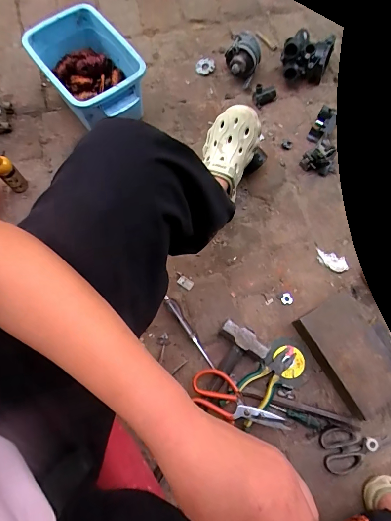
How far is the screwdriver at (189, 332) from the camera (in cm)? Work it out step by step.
Edge pixels: (165, 296), (214, 367)
Physical size across the line of sight ≈ 19.3 cm
Size in pixels = √((214 - 165)² + (367 - 296)²) = 86 px
Focal length ≈ 330 px
Depth = focal length × physical size / size in pixels = 330 × 19.3 / 86 = 74.1 cm
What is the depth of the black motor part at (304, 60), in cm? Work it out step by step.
Edge pixels: (305, 29), (294, 81)
Physical size across the line of sight ≈ 14.0 cm
Size in pixels = √((305 - 294)² + (81 - 29)²) = 53 px
Depth = focal length × physical size / size in pixels = 330 × 14.0 / 53 = 87.2 cm
